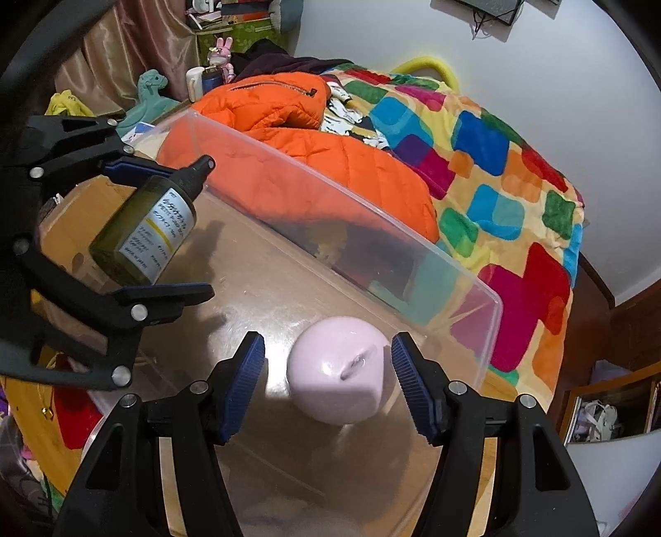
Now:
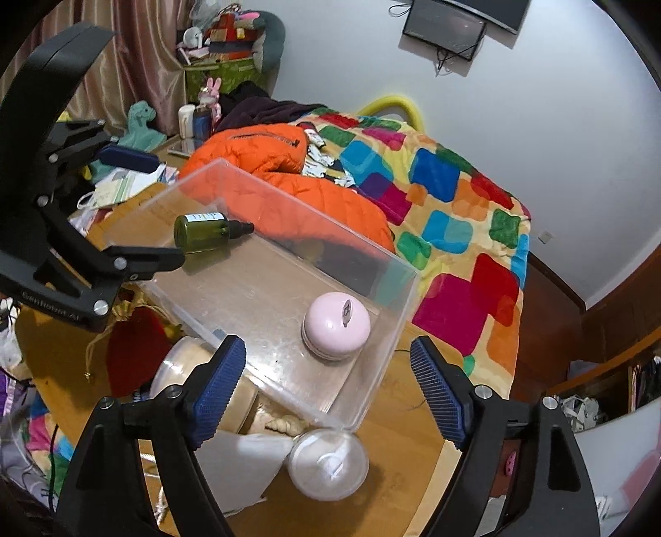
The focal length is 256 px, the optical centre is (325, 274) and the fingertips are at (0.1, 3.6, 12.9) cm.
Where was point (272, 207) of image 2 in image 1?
[272, 176]
